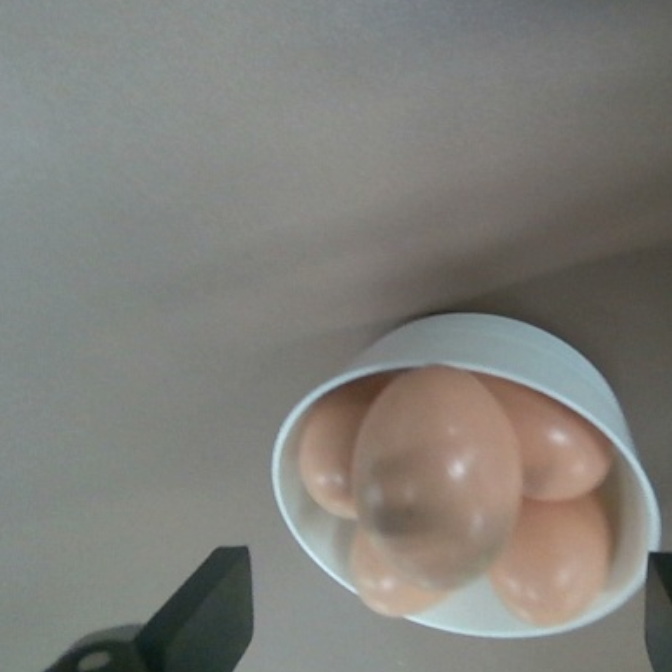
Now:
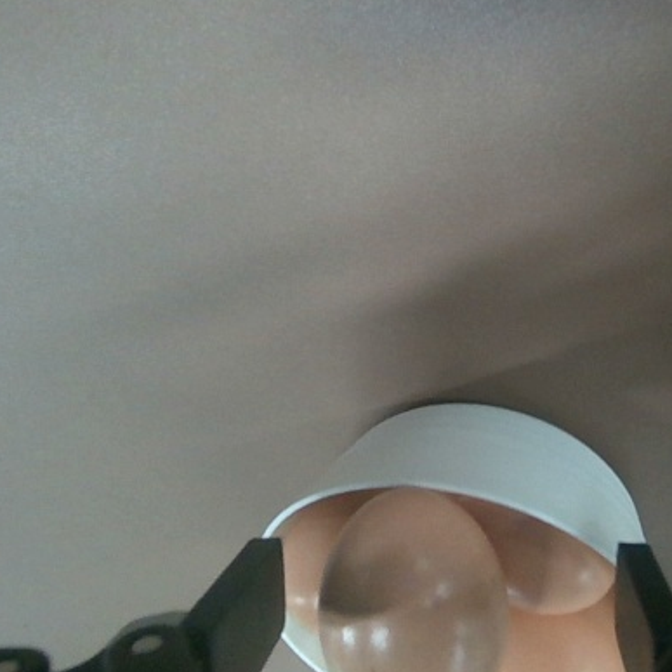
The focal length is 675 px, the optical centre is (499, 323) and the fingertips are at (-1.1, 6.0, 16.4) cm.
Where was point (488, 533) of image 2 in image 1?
[507, 412]
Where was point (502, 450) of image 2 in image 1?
[515, 346]
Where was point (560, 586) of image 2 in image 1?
[557, 475]
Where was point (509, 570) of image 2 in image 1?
[523, 446]
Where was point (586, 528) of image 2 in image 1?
[589, 411]
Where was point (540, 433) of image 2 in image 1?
[546, 339]
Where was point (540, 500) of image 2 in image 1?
[553, 384]
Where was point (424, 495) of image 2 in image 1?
[453, 373]
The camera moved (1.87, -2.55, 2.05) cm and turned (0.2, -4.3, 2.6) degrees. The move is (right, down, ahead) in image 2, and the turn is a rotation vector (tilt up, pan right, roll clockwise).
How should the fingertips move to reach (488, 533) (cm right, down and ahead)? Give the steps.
Same point in image 1: (507, 412)
Lens distortion: small
With the camera's turn undone = (507, 412) rotated by (-0.2, 4.3, -2.6) degrees = (562, 413)
Parallax in y = 413 - 533 = -120 px
Pixels from centre = 413 - 323 = 90 px
Depth = (focal length * move down - pixels from centre * move ahead) / parallax = (675 * (-2.55) - 90 * 2.05) / (-120) = (-1721.25 - 184.5) / (-120) = -1905.75 / (-120) = 15.9 cm
Right of the camera = (x - centre x) * depth / focal length = (488 - 499) * 15.9 / 675 = -0.3 cm
Down from the camera = (y - centre y) * depth / focal length = (533 - 323) * 15.9 / 675 = 4.9 cm
Offset = (right, down, depth) - fingertips = (-0.3, 4.9, 15.9) - (-1.1, 6.0, 16.4) = (0.8, -1.1, -0.5) cm
Is that point where the fingertips would close? maybe
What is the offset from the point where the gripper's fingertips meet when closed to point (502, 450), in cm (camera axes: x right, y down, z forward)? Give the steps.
Same point in image 1: (515, 346)
Lens distortion: small
With the camera's turn undone = (515, 346) rotated by (-0.2, 4.3, -2.6) degrees = (567, 347)
Parallax in y = 347 - 450 = -103 px
Pixels from centre = 347 - 323 = 24 px
Depth = (focal length * move down - pixels from centre * move ahead) / parallax = (675 * (-2.55) - 24 * 2.05) / (-103) = (-1721.25 - 49.2) / (-103) = -1770.45 / (-103) = 17.2 cm
Right of the camera = (x - centre x) * depth / focal length = (502 - 499) * 17.2 / 675 = 0.1 cm
Down from the camera = (y - centre y) * depth / focal length = (450 - 323) * 17.2 / 675 = 3.2 cm
Offset = (right, down, depth) - fingertips = (0.1, 3.2, 17.2) - (-1.1, 6.0, 16.4) = (1.2, -2.8, 0.8) cm
Is that point where the fingertips would close? no
